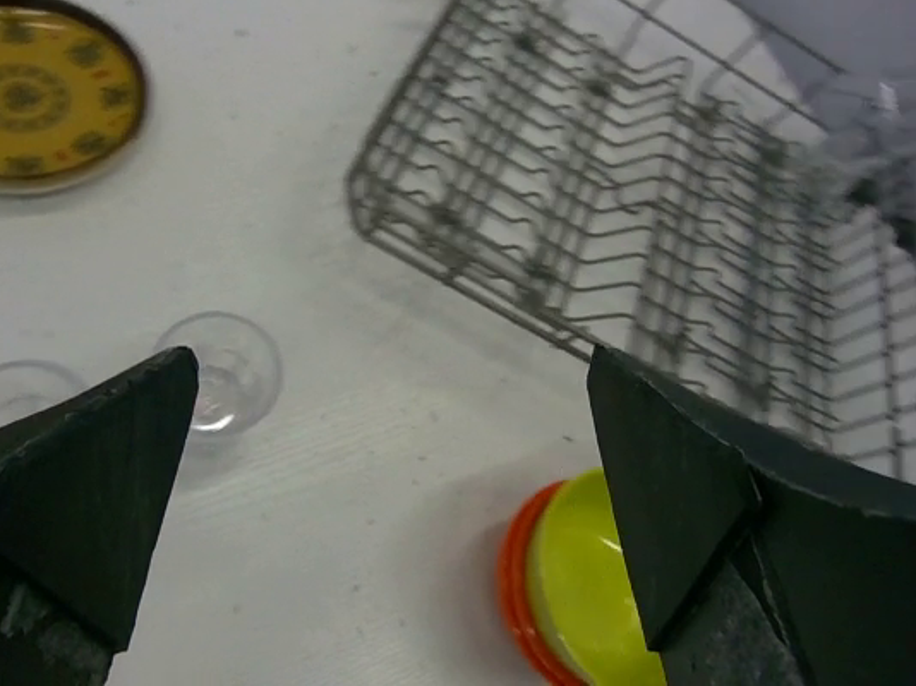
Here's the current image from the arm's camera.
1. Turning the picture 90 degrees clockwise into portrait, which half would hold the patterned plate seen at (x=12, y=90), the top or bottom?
top
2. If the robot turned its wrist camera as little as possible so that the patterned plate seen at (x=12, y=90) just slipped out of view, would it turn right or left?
right
